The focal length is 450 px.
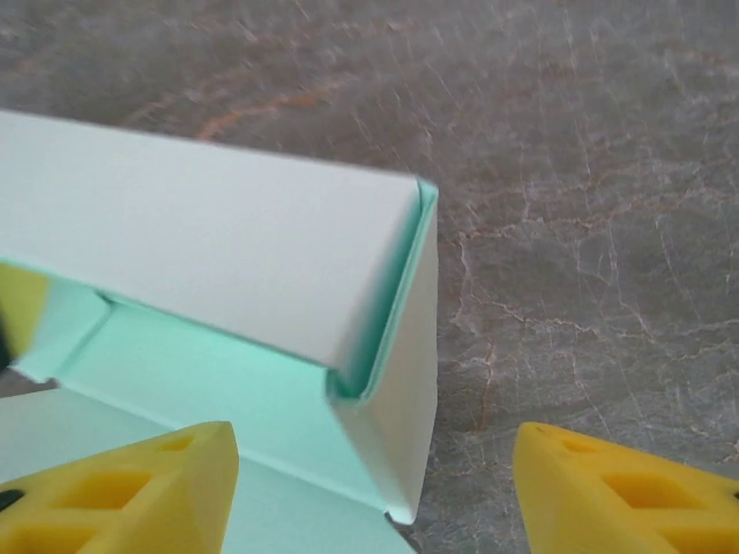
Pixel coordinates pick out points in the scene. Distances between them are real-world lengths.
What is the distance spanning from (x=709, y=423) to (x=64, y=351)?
274mm

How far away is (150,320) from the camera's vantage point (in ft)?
0.623

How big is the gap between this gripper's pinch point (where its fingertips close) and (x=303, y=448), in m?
0.088

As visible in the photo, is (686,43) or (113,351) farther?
(686,43)

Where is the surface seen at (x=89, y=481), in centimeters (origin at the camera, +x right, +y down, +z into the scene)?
(-4.5, 3.3, 7.0)

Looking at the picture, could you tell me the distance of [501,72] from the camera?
0.239 m

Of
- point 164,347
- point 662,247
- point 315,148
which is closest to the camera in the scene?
point 164,347

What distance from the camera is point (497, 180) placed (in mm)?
228

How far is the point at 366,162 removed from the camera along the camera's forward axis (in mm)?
240

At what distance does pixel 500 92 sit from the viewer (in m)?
0.237

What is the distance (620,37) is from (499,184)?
10.2cm

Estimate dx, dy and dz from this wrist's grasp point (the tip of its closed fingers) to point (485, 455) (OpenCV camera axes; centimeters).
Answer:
(5.0, 4.8, 11.2)

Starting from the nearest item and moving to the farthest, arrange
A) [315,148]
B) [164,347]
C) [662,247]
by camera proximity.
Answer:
[164,347]
[662,247]
[315,148]

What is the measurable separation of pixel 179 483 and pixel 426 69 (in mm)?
235

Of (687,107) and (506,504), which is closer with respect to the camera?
(506,504)

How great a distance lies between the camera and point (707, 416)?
19.6 cm

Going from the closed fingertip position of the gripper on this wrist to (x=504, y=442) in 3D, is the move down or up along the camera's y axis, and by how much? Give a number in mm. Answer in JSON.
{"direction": "down", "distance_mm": 42}

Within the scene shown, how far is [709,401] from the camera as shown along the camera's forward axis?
0.646ft

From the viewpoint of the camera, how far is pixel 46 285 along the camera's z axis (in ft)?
0.511

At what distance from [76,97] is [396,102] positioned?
0.646ft

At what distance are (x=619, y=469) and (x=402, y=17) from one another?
254 mm

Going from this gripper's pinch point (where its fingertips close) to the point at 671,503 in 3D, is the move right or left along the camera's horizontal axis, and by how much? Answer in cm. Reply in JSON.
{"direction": "right", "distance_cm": 4.4}

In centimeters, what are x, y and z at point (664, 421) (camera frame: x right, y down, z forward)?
(12.8, 6.6, 19.8)

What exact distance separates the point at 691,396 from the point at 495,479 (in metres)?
0.094

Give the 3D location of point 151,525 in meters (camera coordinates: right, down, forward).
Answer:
(-0.030, 0.035, 0.061)

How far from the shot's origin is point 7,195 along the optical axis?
93mm

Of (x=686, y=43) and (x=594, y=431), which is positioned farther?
(x=686, y=43)
